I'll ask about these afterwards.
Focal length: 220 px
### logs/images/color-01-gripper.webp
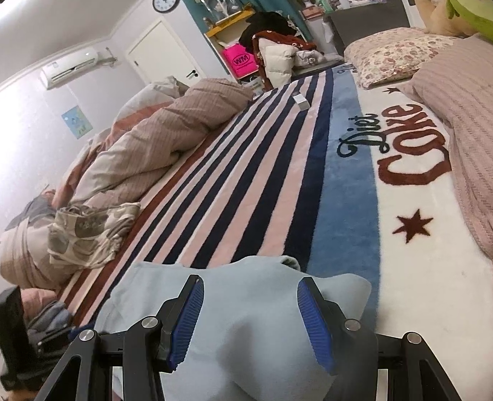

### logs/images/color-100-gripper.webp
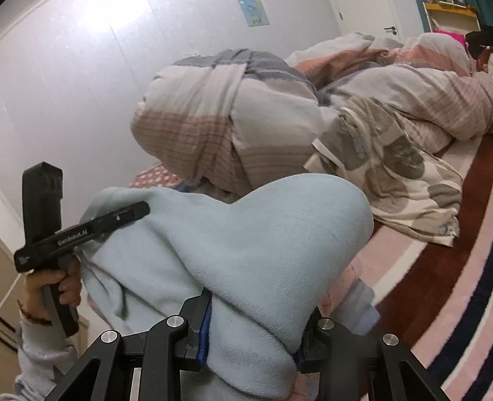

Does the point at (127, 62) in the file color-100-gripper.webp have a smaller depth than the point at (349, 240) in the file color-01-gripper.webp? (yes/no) No
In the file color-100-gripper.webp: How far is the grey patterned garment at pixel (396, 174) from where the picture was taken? 12 inches
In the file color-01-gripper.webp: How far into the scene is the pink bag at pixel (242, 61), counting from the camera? 86 inches
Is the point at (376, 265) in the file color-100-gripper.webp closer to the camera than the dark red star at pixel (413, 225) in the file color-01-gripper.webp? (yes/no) No
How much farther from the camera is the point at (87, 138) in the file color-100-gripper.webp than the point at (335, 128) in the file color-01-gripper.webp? 45 inches
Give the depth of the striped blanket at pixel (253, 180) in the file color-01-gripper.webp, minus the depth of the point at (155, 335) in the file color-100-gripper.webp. 12 inches
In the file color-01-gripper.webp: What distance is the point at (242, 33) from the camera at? 62 inches
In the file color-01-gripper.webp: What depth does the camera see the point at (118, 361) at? 2 inches
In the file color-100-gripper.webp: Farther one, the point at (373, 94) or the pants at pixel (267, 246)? The point at (373, 94)
